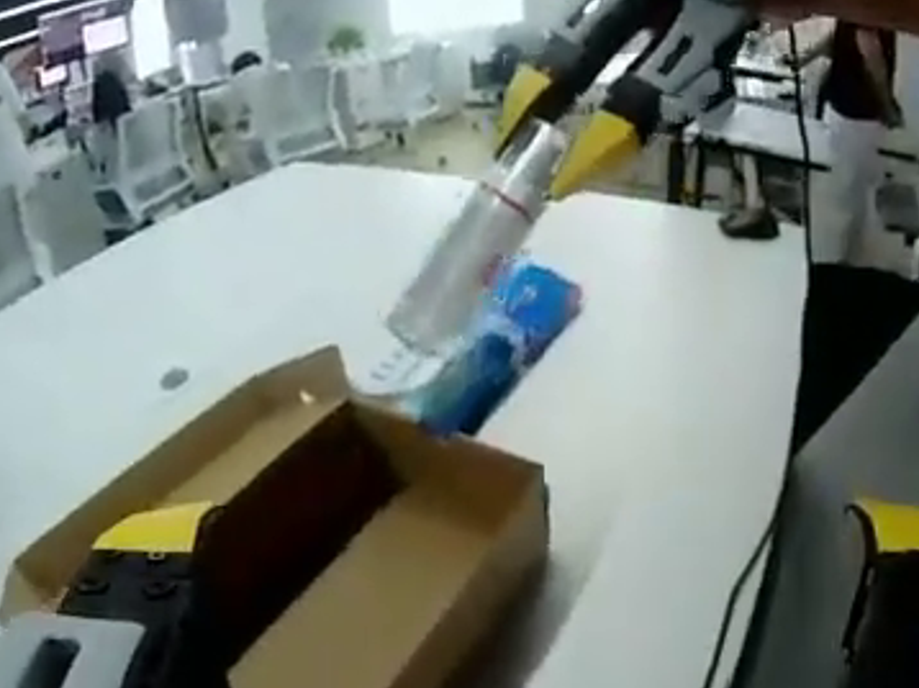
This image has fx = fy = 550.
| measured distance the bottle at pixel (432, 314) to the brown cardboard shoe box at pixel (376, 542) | 21.0 centimetres |
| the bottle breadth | 3.1 centimetres |
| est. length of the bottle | 12.0 centimetres |
